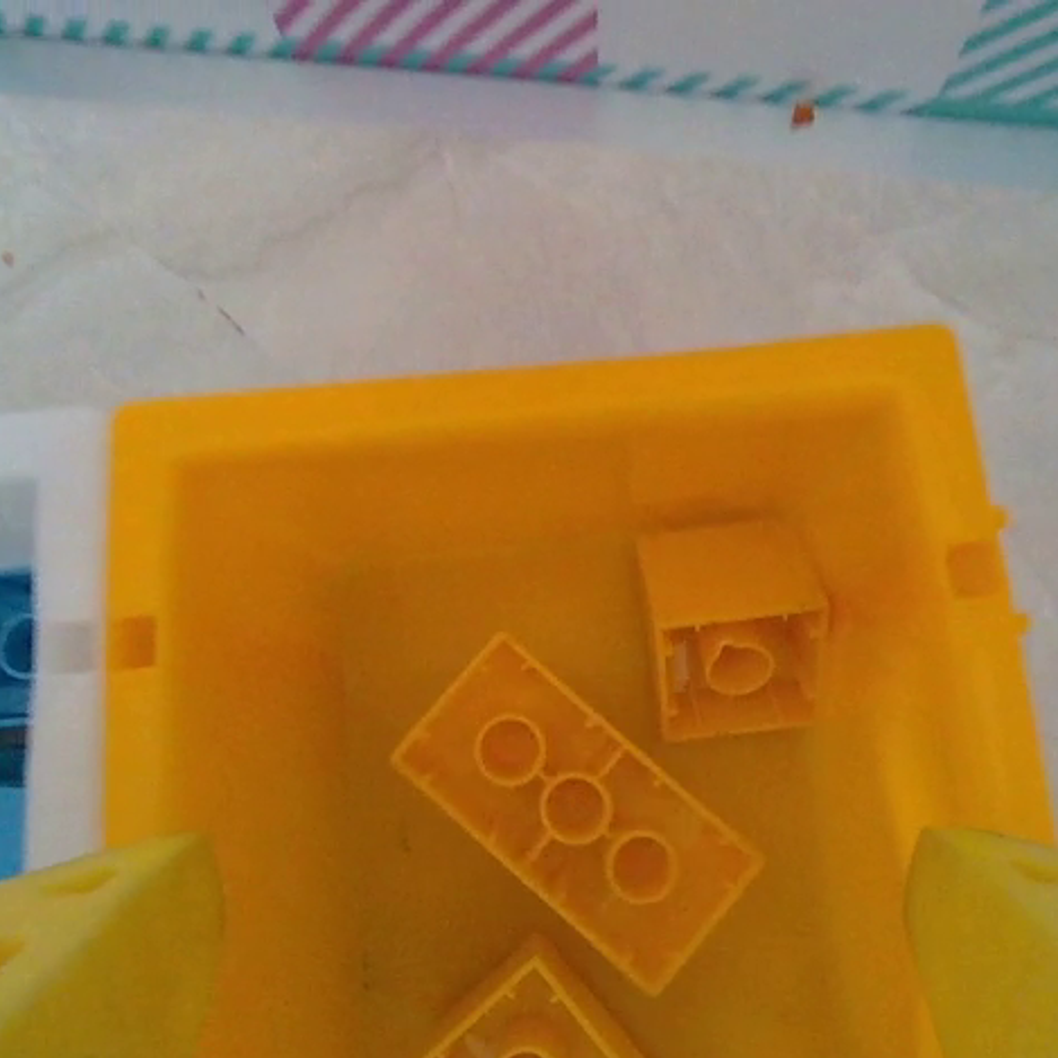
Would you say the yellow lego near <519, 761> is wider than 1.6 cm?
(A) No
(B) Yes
B

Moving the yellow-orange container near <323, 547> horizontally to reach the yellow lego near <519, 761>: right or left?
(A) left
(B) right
B

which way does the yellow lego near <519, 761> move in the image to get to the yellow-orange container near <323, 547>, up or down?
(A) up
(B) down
A

